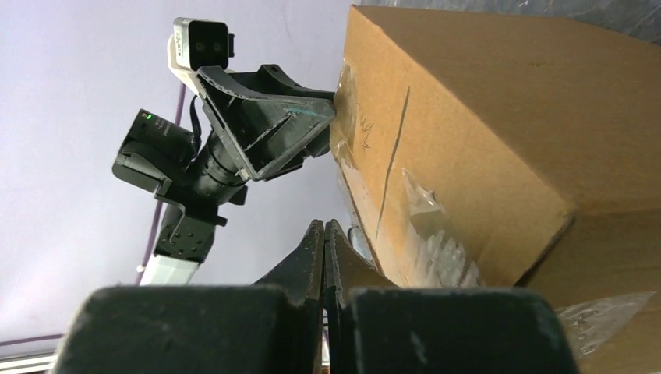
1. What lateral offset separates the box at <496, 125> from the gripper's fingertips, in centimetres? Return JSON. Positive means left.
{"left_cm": -4.7}
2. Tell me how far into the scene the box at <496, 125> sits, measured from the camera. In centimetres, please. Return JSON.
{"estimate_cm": 9.1}
